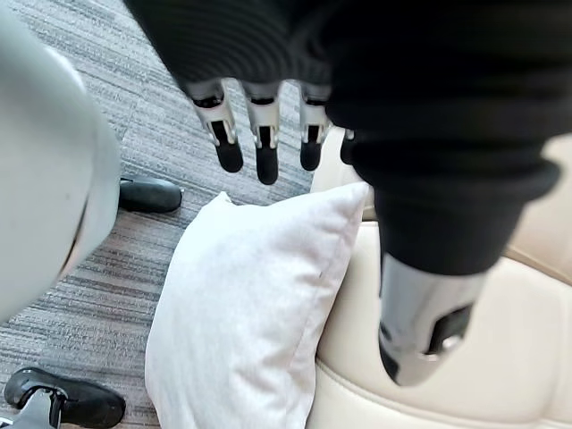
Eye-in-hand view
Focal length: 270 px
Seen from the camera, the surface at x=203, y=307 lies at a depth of 33.3 cm.
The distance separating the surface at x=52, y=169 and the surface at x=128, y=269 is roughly 40.1 cm.
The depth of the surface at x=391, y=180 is 6.5 cm.
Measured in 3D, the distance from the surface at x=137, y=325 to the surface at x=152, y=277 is 9.1 cm.
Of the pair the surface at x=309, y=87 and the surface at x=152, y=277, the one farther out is the surface at x=152, y=277.
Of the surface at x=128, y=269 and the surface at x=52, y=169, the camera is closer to the surface at x=52, y=169.
